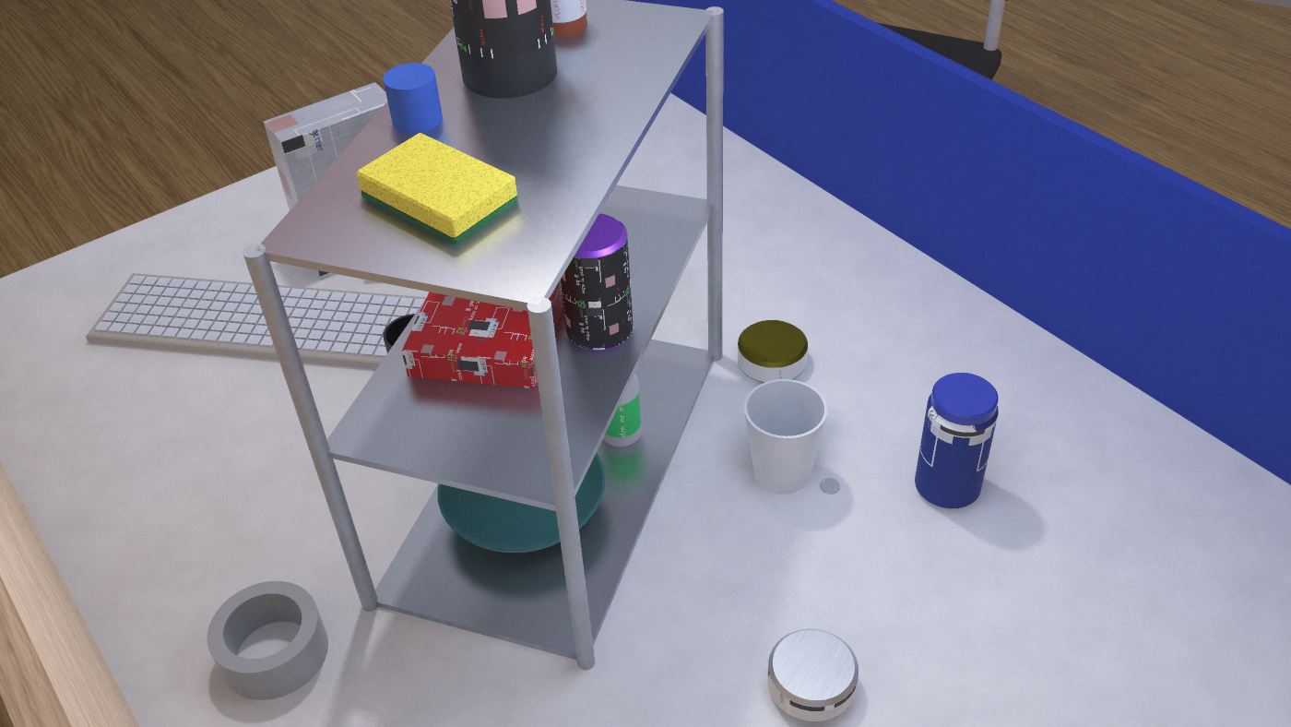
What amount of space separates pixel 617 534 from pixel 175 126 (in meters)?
2.53

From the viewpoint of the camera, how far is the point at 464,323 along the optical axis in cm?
117.2

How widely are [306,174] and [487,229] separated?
68.7cm

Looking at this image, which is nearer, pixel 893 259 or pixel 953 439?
pixel 953 439

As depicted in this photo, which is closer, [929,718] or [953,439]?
[929,718]

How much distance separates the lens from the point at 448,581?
1.28 m

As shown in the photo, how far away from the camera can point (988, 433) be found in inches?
49.33

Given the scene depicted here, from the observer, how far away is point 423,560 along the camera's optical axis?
1297 mm

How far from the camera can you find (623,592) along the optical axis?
4.155ft

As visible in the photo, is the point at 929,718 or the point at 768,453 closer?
the point at 929,718

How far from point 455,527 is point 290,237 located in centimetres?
42.9

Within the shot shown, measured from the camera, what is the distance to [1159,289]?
53.47 inches

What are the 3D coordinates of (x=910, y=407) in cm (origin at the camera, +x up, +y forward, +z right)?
(-5.2, 144.3, 31.3)

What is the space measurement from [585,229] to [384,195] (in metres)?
0.16

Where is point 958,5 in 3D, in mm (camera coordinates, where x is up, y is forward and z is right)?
(1073, 3663, 938)

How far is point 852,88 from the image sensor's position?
5.310 ft

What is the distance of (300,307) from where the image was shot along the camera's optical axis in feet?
5.24
